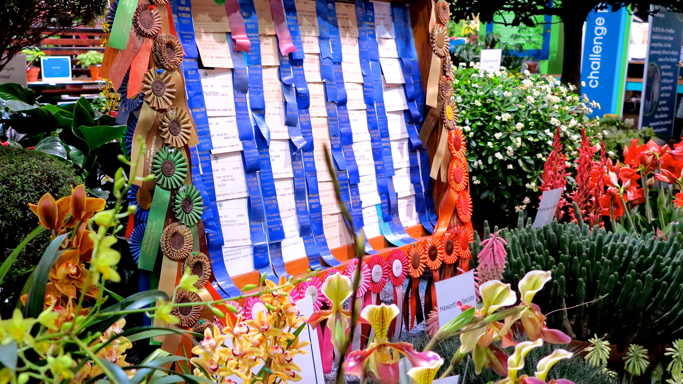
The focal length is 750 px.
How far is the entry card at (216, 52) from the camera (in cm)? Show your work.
Endpoints: (195, 33), (232, 67)
Actual size ≈ 13.7 cm
Size in the image = √((232 - 195)² + (67 - 33)²) = 50 px
Distance from the camera = focal length × actual size / size in the image = 750 × 13.7 / 50 = 205.5 cm
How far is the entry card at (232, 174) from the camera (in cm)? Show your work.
Endpoints: (225, 153), (232, 199)
Actual size ≈ 12.6 cm
Size in the image = √((232 - 225)² + (199 - 153)²) = 47 px
Distance from the camera = focal length × actual size / size in the image = 750 × 12.6 / 47 = 201.1 cm
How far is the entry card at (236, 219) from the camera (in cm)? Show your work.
Endpoints: (232, 199), (239, 246)
Actual size ≈ 13.1 cm
Size in the image = √((239 - 232)² + (246 - 199)²) = 48 px
Distance from the camera = focal length × actual size / size in the image = 750 × 13.1 / 48 = 204.7 cm
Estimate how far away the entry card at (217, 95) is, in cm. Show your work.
Endpoints: (214, 68), (220, 116)
Actual size ≈ 13.1 cm
Size in the image = √((220 - 214)² + (116 - 68)²) = 48 px
Distance from the camera = focal length × actual size / size in the image = 750 × 13.1 / 48 = 204.7 cm
